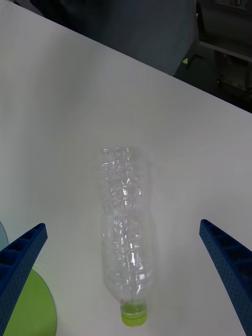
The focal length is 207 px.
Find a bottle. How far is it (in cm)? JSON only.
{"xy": [126, 231], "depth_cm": 28.3}
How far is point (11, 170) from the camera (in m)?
0.416
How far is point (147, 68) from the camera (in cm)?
26.0
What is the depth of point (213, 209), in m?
0.224
